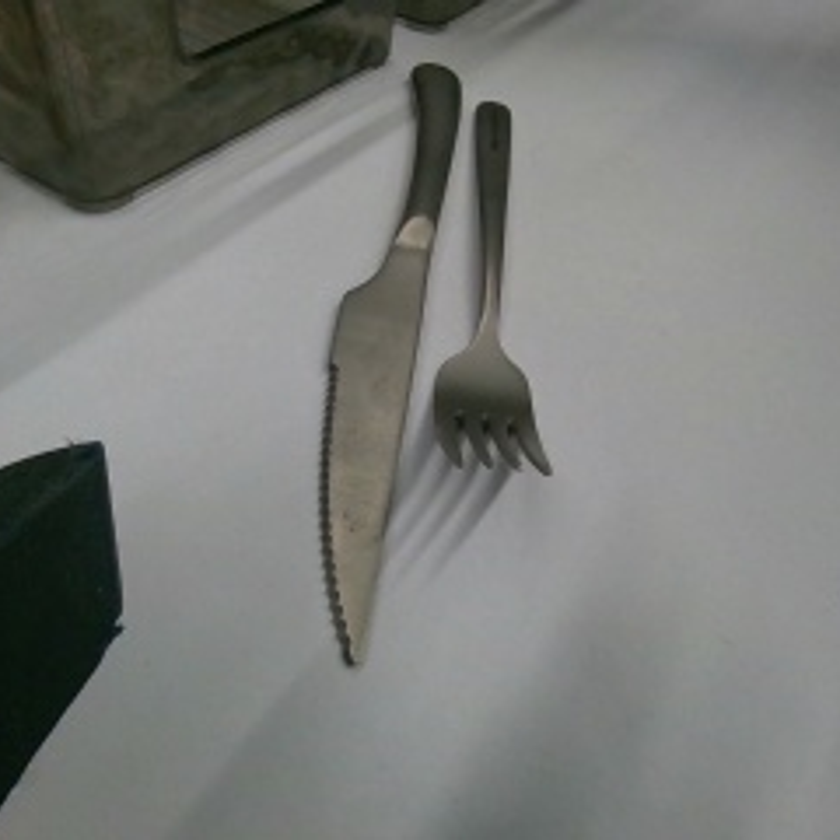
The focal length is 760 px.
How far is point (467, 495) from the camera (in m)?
0.163
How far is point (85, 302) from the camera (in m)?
0.185
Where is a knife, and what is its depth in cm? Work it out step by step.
Pixel: (376, 327)
Opposite edges: (334, 353), (410, 367)
Size in pixels = √((410 − 334)² + (367 − 353)²) = 77 px
True size ≈ 1.8 cm
Depth = focal length × true size ÷ size in pixels = 760 × 1.8 ÷ 77 = 17.8 cm
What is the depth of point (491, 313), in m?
0.200
